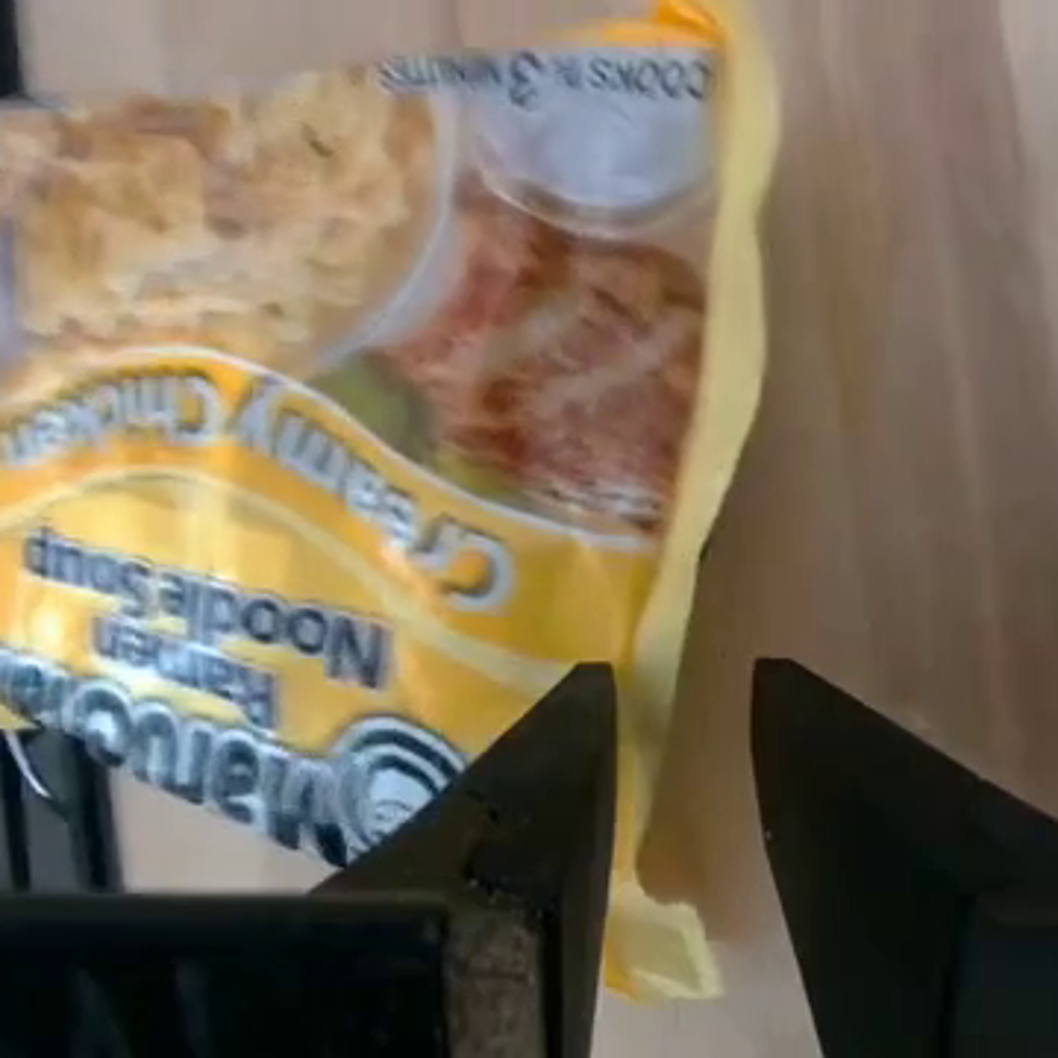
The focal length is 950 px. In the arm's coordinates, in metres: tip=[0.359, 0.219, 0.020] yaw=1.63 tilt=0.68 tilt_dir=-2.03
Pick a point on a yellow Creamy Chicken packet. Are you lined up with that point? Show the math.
Yellow Creamy Chicken packet: at (362, 342)
Where the gripper would land if it went straight down: (676, 696)
Offset right in the picture ≈ -0.037 m
Offset up in the picture ≈ 0.042 m
Picture right, in the arm's axes = (cos(yaw), sin(yaw)) = (cos(1.63), sin(1.63)) = (-0.059, 0.998)
Picture up, in the arm's axes = (-sin(yaw), cos(yaw)) = (-0.998, -0.059)
Move = offset right × picture right + offset up × picture up = -0.037 × (-0.059, 0.998) + 0.042 × (-0.998, -0.059) = (-0.040, -0.039) m
New position = tip + move = (0.359, 0.219) + (-0.040, -0.039) = (0.319, 0.180) m
Distance to move = √((-0.040)² + (-0.039)²) = 0.056 m
Lined up (within 0.02 m)? 0.056 ≥ 0.02, so no
